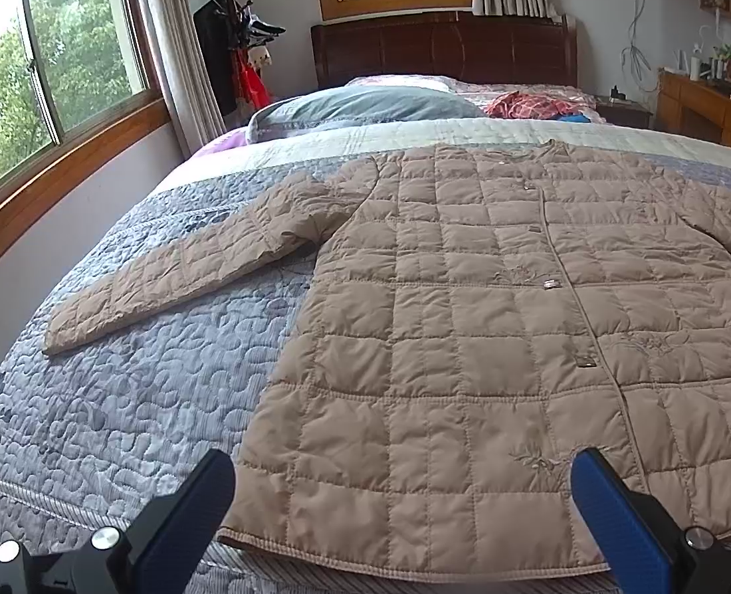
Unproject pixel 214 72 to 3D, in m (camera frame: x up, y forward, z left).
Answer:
(1.251, 1.895, 0.850)

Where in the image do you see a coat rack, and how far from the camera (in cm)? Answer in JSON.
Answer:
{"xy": [233, 25], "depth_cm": 184.0}

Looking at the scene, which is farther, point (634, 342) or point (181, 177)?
point (181, 177)

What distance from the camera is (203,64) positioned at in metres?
1.74

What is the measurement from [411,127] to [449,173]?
0.33 metres

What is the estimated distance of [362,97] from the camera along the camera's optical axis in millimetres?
1089

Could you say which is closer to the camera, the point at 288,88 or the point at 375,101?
the point at 375,101

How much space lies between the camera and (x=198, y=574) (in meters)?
0.20

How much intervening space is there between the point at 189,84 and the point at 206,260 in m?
1.71

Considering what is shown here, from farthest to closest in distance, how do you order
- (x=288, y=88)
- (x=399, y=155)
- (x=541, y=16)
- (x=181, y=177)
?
(x=288, y=88)
(x=541, y=16)
(x=181, y=177)
(x=399, y=155)

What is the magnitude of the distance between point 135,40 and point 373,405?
2167mm

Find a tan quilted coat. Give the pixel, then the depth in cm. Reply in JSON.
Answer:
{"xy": [502, 337], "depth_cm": 29.1}

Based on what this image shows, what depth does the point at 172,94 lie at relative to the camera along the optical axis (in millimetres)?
1637

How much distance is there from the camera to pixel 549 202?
0.45 metres

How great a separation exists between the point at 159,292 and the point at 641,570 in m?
0.49

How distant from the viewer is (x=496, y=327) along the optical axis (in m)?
0.30

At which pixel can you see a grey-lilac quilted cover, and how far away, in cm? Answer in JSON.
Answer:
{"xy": [123, 384], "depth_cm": 34.0}

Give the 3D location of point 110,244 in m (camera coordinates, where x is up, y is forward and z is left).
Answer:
(0.107, 0.631, 0.462)

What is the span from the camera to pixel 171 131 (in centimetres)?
176.1

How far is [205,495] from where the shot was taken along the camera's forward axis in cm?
8.7

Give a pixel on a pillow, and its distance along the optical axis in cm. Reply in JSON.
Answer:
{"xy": [363, 105], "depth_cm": 107.4}
